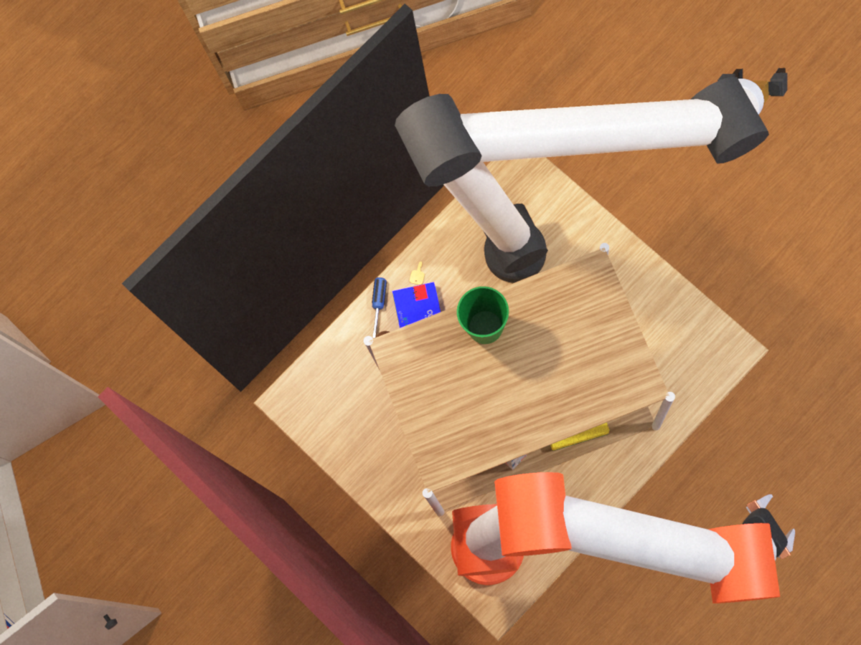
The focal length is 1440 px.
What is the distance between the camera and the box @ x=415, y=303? Around 2.62 m.
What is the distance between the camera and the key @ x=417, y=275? Around 2.66 m.
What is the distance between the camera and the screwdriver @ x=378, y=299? Around 2.64 m.
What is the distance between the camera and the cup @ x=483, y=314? Around 2.33 m.
